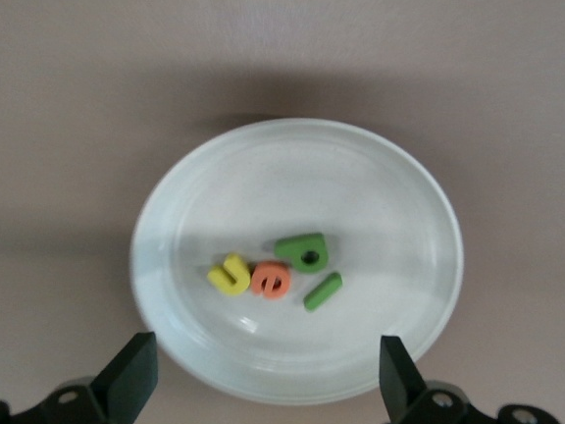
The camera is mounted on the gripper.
[request] Is it the beige plate at (413, 212) or the surface at (144, 417) that's closer to the camera?
[reply] beige plate at (413, 212)
[request] Which lies at a shorter distance from the camera: the surface at (228, 371) or the surface at (182, 192)?
[reply] surface at (182, 192)
[request] Ranking the surface at (525, 74) and the surface at (434, 398) by distance from the camera, which comes out farther?
[reply] surface at (525, 74)
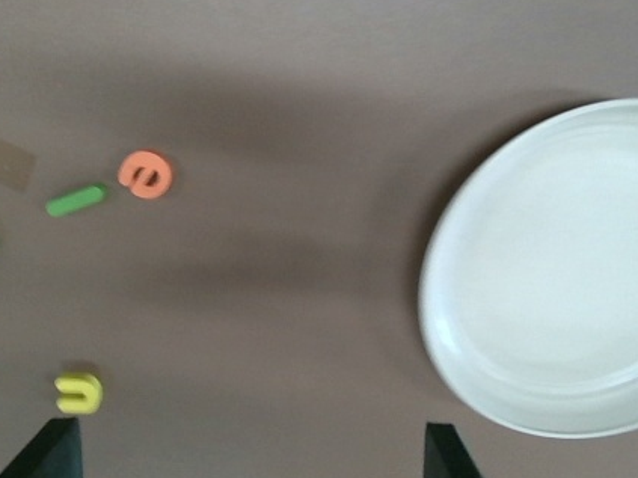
[request] Which lies at a shorter distance from the camera: the surface at (239, 36) or the beige plate at (604, 266)?
[reply] surface at (239, 36)
